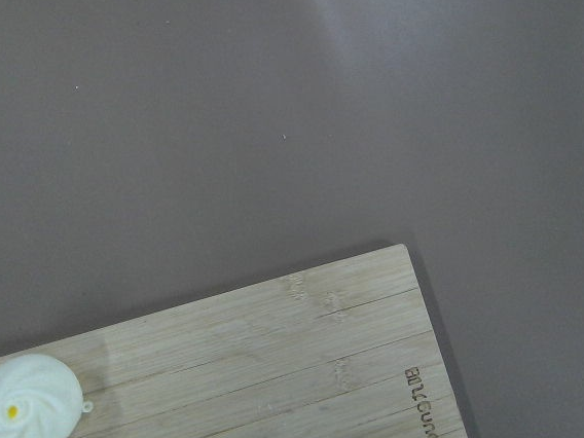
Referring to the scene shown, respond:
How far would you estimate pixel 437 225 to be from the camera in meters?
0.365

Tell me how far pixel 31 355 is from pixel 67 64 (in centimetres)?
21.4

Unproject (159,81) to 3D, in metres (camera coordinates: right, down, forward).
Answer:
(-0.102, -0.106, 0.370)

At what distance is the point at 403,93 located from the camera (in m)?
0.382

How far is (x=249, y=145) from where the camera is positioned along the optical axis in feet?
1.203

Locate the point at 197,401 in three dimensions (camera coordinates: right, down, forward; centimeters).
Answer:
(-6.2, 12.0, 31.9)

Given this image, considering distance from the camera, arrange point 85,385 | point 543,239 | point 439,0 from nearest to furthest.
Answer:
point 85,385 < point 543,239 < point 439,0

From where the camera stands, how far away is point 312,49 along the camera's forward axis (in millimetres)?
383

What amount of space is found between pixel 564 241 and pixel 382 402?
19.1 cm

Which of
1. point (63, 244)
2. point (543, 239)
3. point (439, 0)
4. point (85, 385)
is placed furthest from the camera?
point (439, 0)

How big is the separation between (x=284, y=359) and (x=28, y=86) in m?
0.277

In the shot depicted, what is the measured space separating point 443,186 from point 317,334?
5.95 inches

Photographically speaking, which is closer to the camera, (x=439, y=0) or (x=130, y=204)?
(x=130, y=204)

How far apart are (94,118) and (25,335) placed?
0.532 ft

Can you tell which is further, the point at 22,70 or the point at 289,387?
the point at 22,70

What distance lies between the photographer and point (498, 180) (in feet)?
1.228

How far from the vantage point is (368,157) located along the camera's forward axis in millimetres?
371

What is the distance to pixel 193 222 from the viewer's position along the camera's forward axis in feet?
1.162

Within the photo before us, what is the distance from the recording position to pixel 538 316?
0.358 metres

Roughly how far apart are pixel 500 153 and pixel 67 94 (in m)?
0.339

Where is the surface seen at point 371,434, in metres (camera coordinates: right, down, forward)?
(0.053, 0.144, 0.321)

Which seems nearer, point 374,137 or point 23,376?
point 23,376

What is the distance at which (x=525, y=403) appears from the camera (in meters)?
0.347
